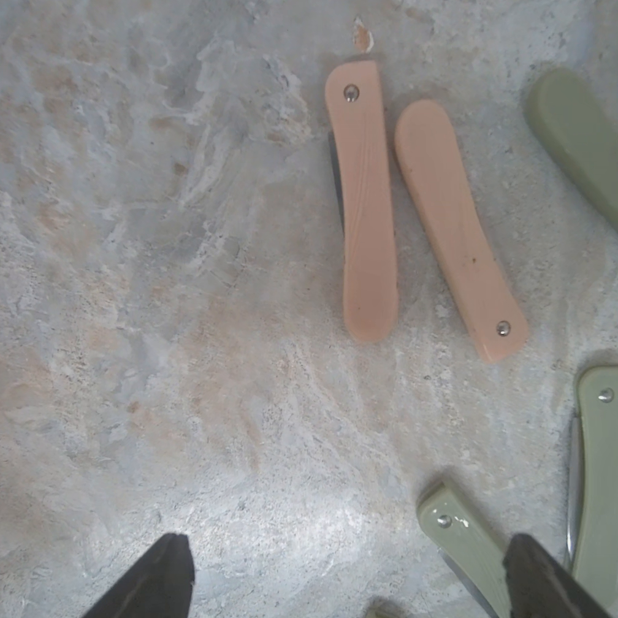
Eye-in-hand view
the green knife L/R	Right.
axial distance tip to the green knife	5.4 centimeters.
